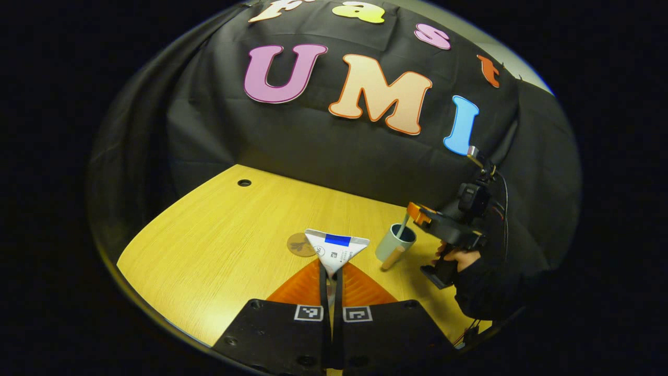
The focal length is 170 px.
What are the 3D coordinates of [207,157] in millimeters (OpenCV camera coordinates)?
(-573, -174, 584)

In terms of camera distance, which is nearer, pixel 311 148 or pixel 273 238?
pixel 273 238

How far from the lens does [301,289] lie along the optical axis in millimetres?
87

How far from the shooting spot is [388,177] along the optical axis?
0.631m

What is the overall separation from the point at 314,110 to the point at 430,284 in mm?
713

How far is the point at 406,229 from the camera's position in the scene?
0.397 metres

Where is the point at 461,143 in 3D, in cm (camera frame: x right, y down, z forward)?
(51.0, -22.1, 50.0)

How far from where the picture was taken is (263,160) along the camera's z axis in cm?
62.6

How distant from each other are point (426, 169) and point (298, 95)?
57.2cm

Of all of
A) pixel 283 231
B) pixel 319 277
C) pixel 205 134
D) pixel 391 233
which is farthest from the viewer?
pixel 205 134

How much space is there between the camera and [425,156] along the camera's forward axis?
0.560 meters

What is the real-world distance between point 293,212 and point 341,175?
26.0 cm

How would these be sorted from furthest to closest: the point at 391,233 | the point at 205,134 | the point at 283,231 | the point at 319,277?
the point at 205,134 → the point at 283,231 → the point at 391,233 → the point at 319,277

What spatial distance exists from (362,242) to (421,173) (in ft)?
1.942

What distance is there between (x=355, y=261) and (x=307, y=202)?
0.927 feet

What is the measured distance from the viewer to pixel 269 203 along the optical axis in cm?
50.7

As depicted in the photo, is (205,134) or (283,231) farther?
(205,134)

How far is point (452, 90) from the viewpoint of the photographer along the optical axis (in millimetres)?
399

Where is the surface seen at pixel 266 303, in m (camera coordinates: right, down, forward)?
(-0.035, 0.066, 0.063)

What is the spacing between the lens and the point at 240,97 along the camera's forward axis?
461 mm

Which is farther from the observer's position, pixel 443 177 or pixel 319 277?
pixel 443 177

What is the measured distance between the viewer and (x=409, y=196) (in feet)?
2.196

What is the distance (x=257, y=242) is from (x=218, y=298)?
0.191 meters
